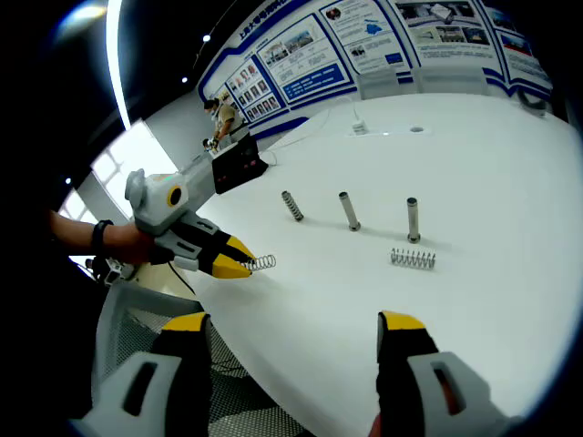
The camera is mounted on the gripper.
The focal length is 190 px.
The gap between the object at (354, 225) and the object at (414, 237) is 7.0 centimeters.
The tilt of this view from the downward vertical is 57 degrees.
